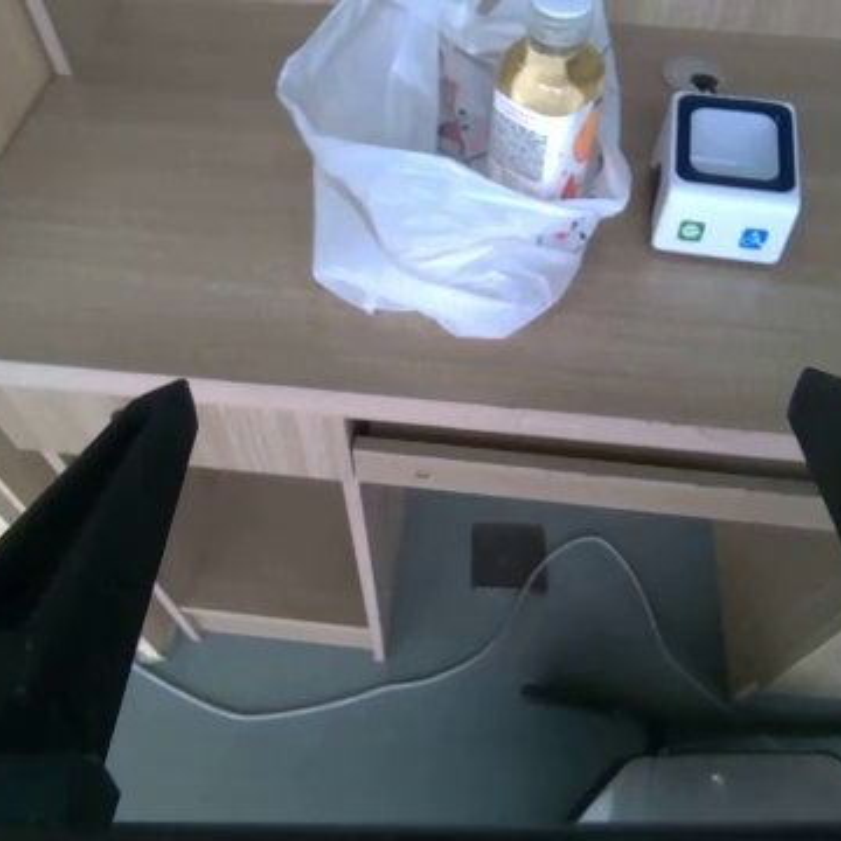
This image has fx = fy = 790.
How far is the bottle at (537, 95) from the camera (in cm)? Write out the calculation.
Real size ≈ 6.2 cm
Endpoints: (497, 90), (598, 104)
Size in the image = sqrt((598 - 497)^2 + (104 - 90)^2) = 102 px
Depth = focal length * real size / size in the image = 790 * 6.2 / 102 = 48.0 cm
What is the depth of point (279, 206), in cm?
59.6
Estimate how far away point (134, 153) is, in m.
0.631
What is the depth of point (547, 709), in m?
1.057
